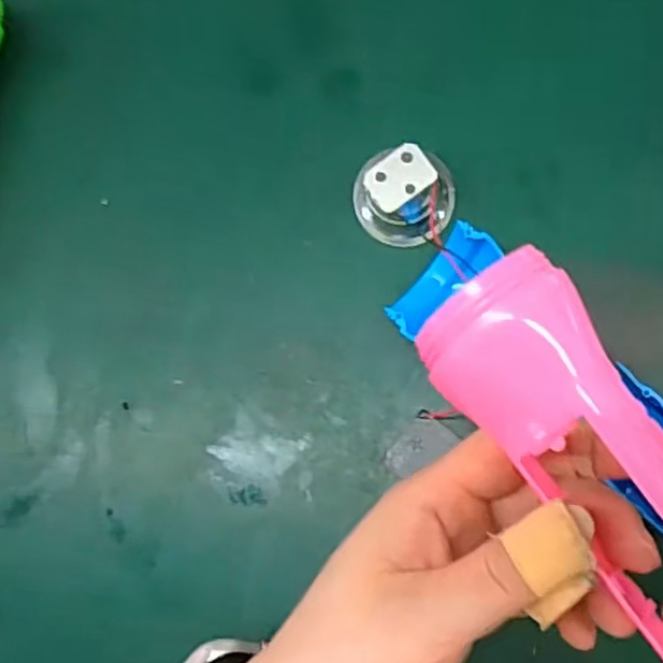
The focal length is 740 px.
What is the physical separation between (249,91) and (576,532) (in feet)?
0.825

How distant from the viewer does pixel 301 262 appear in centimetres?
34.2

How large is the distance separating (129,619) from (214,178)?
199 mm

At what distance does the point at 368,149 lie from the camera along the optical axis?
1.132 feet

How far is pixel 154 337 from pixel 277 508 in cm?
9.3

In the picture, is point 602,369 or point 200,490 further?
point 200,490

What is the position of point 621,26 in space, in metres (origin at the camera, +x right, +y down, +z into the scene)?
(0.131, -0.136, 0.335)

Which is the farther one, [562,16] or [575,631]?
[562,16]

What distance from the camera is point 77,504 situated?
342mm

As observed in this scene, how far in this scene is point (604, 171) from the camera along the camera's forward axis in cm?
32.6

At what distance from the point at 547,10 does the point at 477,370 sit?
216mm

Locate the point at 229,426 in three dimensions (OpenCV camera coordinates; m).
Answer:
(-0.044, 0.043, 0.336)

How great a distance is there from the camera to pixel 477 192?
33.2cm

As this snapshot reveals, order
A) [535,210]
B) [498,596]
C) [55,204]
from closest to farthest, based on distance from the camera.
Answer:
[498,596] → [535,210] → [55,204]

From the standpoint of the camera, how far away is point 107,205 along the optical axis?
36.2cm

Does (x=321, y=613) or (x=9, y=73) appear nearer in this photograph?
(x=321, y=613)

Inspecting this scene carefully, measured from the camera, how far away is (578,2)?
34.0 centimetres

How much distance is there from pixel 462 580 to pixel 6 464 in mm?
235

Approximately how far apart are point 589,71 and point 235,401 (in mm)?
216

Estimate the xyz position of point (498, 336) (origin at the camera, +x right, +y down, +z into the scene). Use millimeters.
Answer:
(44, 1, 194)

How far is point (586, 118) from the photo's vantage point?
1.092 ft

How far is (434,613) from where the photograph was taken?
0.624 feet

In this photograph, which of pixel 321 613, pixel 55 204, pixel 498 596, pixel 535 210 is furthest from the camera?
pixel 55 204
